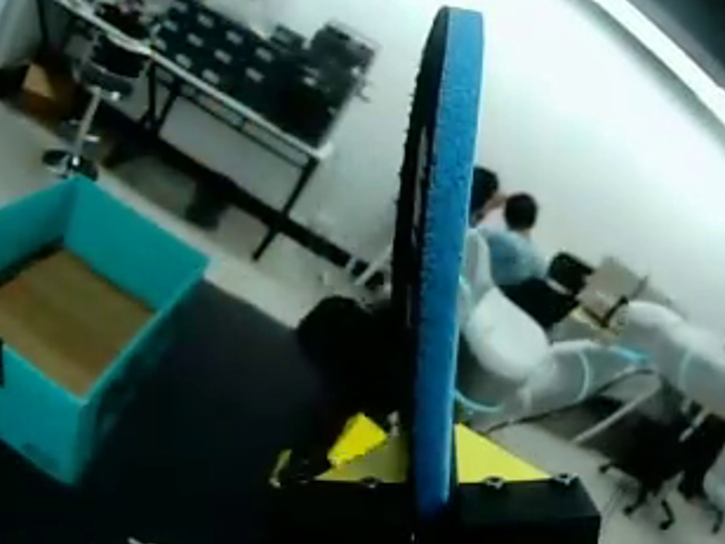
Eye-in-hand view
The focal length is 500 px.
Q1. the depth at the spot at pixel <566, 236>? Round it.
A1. Depth: 128 in.

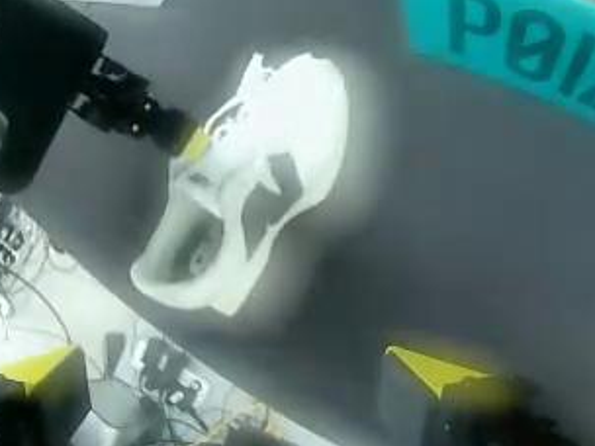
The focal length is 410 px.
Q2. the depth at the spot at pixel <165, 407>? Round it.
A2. Depth: 43 in.

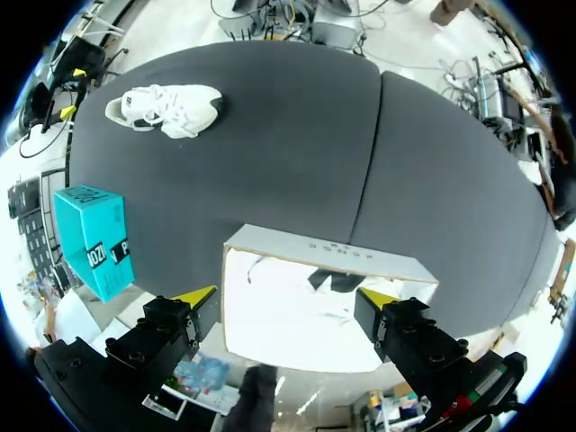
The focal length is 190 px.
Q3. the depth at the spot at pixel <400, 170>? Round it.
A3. Depth: 12 in.

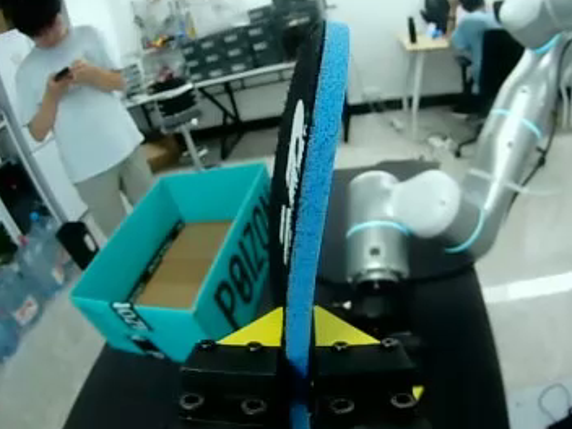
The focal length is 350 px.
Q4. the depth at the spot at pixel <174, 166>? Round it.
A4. Depth: 126 in.

